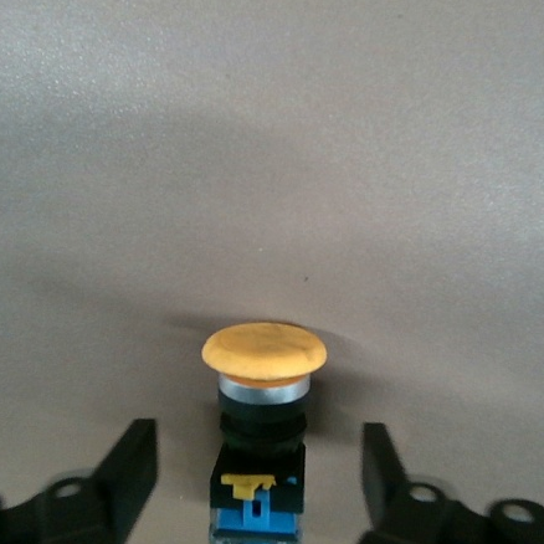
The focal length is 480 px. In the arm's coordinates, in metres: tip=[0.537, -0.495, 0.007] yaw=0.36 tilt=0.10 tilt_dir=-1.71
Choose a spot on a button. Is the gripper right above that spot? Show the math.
Button: at (260, 473)
Going straight down, the gripper lands at: (259, 460)
Offset right in the picture ≈ 0.003 m
Offset up in the picture ≈ 0.008 m (measured parallel to the ground, though from here the point appears below the landing spot)
Picture right, in the arm's axes = (cos(yaw), sin(yaw)) = (cos(0.36), sin(0.36)) = (0.936, 0.352)
Picture up, in the arm's axes = (-sin(yaw), cos(yaw)) = (-0.352, 0.936)
Move = offset right × picture right + offset up × picture up = 0.003 × (0.936, 0.352) + 0.008 × (-0.352, 0.936) = (0.000, 0.009) m
Target = tip + move = (0.537, -0.495) + (0.000, 0.009) = (0.537, -0.486) m
Distance to move = √(0.000² + 0.009²) = 0.009 m
Lined up (within 0.02 m)? 0.009 < 0.02, so yes
